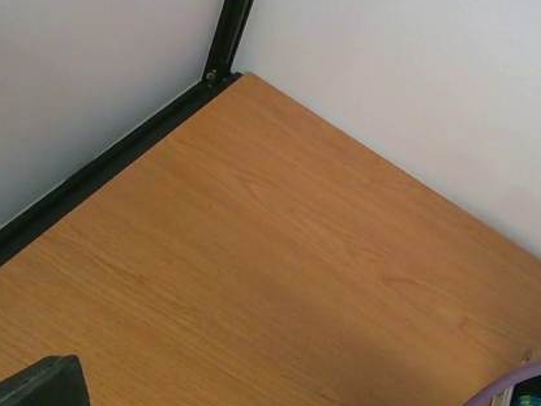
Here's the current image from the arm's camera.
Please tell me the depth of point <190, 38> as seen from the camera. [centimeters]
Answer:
67 cm
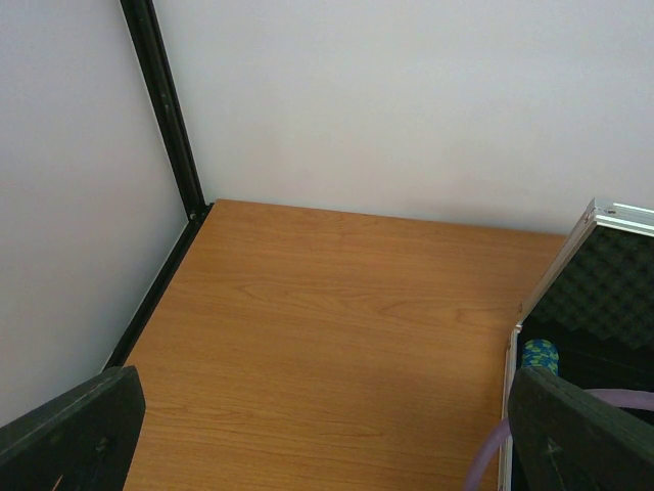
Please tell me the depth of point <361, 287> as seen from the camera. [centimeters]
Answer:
59 cm
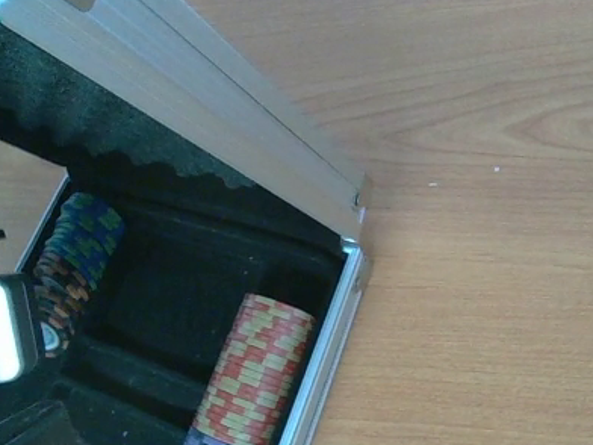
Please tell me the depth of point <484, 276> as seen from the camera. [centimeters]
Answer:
30 cm
